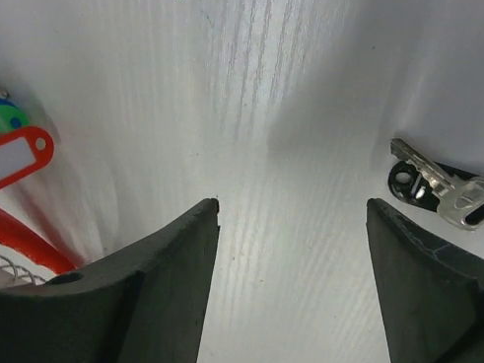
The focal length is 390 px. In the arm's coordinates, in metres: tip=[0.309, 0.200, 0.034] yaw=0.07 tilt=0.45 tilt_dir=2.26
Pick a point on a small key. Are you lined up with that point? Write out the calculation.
Small key: at (473, 202)
Where the gripper would land: (308, 172)
Gap right in the image ≈ 0.068 m
Gap up in the image ≈ -0.002 m
Image right, in the arm's axes = (cos(yaw), sin(yaw)) = (cos(0.07), sin(0.07)) = (0.998, 0.070)
Image up, in the arm's axes = (-sin(yaw), cos(yaw)) = (-0.070, 0.998)
Move = gap right × image right + gap up × image up = 0.068 × (0.998, 0.070) + (-0.002) × (-0.070, 0.998) = (0.068, 0.003) m
Goal = tip + move = (0.309, 0.200) + (0.068, 0.003) = (0.377, 0.203) m
Distance to move = √(0.068² + 0.003²) = 0.068 m
Lined up (within 0.02 m)? 0.068 ≥ 0.02, so no
